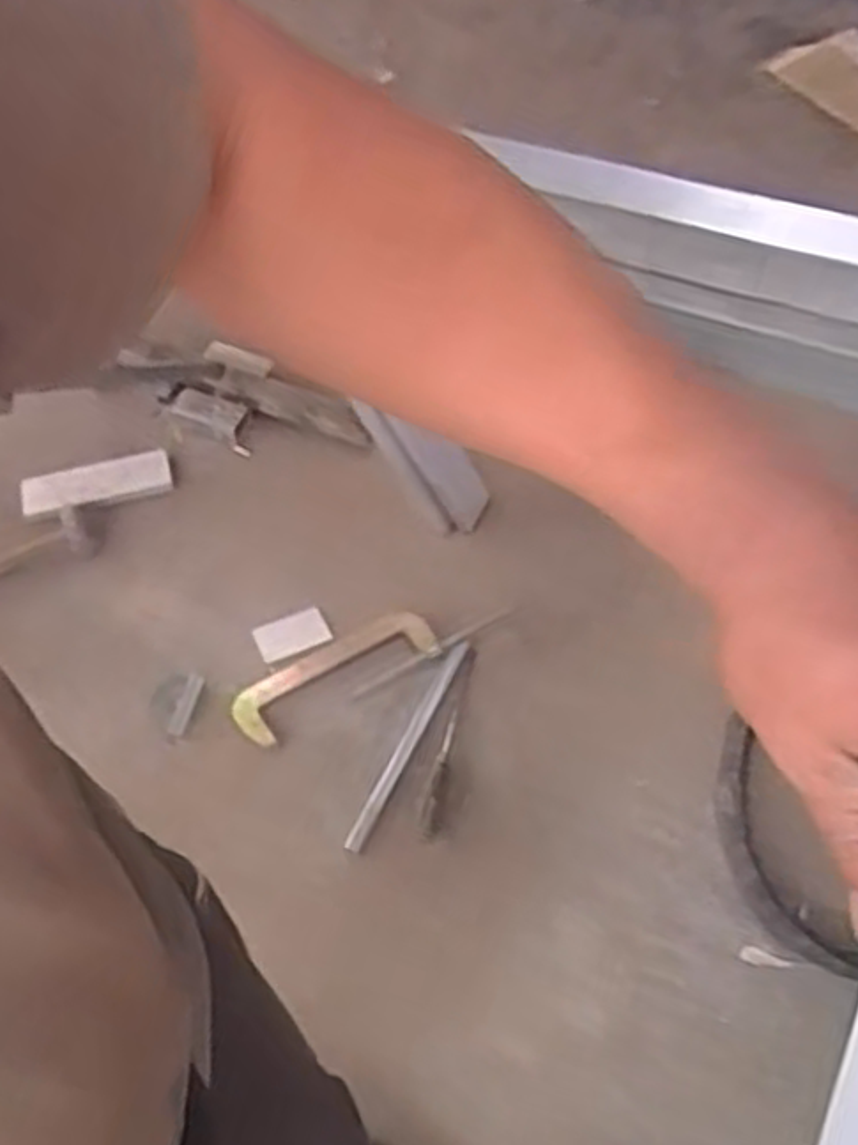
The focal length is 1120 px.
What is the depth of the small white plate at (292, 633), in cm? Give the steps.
Opposite edges: (257, 650), (327, 622)
Actual size ≈ 11.5 cm
Size in pixels = sqrt((327 - 257)^2 + (650 - 622)^2) = 75 px
Distance = focal length * actual size / size in pixels = 1120 * 11.5 / 75 = 171.7 cm
